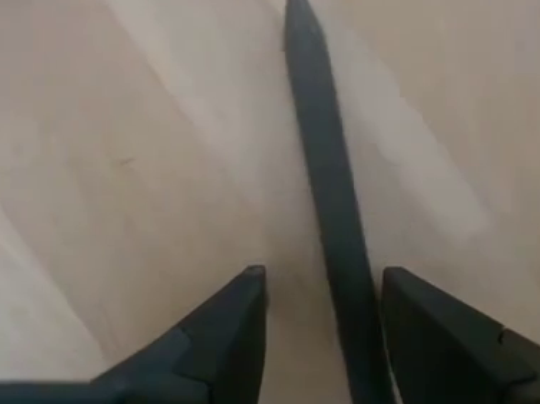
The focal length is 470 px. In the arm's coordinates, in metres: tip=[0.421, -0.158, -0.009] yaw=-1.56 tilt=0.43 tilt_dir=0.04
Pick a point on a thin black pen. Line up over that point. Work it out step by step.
Thin black pen: pixel (331, 218)
Spot straight below the gripper: (328, 293)
Gap right in the picture ≈ 0.000 m
Gap up in the picture ≈ 0.017 m
Picture right, in the arm's axes = (cos(yaw), sin(yaw)) = (cos(-1.56), sin(-1.56)) = (0.011, -1.000)
Picture up, in the arm's axes = (-sin(yaw), cos(yaw)) = (1.000, 0.011)
Move = gap right × picture right + gap up × picture up = 0.000 × (0.011, -1.000) + 0.017 × (1.000, 0.011) = (0.017, 0.000) m
Target = tip + move = (0.421, -0.158) + (0.017, 0.000) = (0.438, -0.158) m
Distance to move = √(0.017² + 0.000²) = 0.017 m
Lined up before the move (within 0.02 m)? 0.017 < 0.02, so yes
